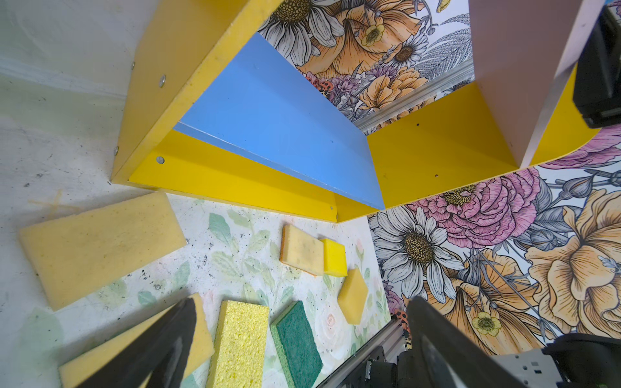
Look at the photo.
In pixel coordinates where y counts downward from the top row, which of the small bright yellow sponge @ (x=335, y=262) or the green sponge @ (x=292, y=333) has the larger y value?
the green sponge
If the picture loses rows of pixels from its top, does the green sponge @ (x=292, y=333) outlast the small bright yellow sponge @ (x=335, y=262)?
yes
